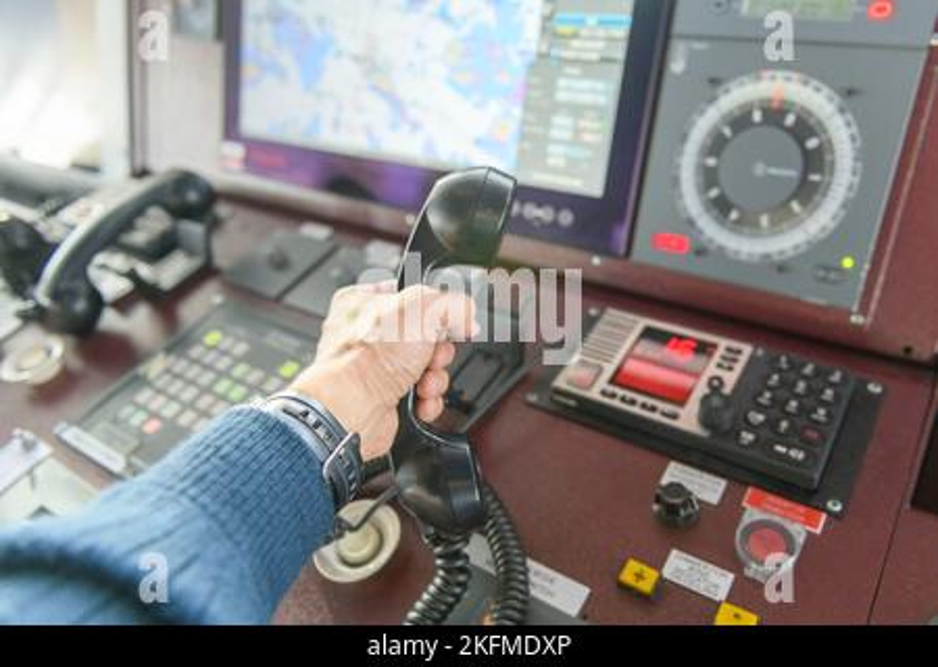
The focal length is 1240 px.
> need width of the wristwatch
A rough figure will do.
I'd put it at 20 millimetres.
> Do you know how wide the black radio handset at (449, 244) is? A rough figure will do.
I'd say 56 millimetres.
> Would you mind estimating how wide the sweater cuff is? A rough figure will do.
84 millimetres wide.
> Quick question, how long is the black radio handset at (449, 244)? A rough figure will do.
It measures roughly 209 millimetres.
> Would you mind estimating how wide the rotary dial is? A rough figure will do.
About 138 millimetres, judging by the image.
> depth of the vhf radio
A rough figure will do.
Around 800 millimetres.
